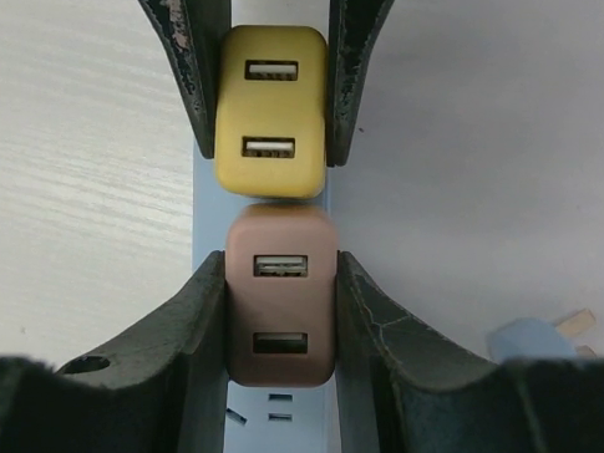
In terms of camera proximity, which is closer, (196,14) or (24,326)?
(196,14)

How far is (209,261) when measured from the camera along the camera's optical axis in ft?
0.428

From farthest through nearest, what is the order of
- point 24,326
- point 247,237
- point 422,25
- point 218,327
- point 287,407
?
point 24,326 > point 422,25 > point 287,407 > point 247,237 > point 218,327

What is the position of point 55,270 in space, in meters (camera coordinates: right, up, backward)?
(-0.102, -0.018, -0.220)

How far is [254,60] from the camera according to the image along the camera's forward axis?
12.3 centimetres

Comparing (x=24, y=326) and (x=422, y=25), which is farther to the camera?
(x=24, y=326)

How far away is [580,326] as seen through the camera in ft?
0.697

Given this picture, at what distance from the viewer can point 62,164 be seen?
0.212 metres

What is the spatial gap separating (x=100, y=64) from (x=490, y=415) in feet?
0.672

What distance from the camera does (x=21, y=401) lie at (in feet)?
0.112

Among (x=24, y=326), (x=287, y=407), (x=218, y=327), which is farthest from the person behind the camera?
(x=24, y=326)

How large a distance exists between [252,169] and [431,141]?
10.2 centimetres

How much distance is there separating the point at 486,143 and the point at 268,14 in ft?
0.313

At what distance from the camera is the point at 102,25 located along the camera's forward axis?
0.662 feet

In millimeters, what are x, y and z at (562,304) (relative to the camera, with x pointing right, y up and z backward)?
(101, -30, -212)

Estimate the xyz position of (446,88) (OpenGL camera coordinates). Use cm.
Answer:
(5.4, 5.1, -20.0)

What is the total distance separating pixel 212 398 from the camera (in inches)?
3.50

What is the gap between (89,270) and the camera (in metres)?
0.219

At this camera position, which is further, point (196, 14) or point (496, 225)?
point (496, 225)

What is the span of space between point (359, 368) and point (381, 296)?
3.4 cm

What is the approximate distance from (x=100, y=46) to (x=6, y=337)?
128 millimetres

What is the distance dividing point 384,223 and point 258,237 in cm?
9.7

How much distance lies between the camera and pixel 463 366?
74 mm
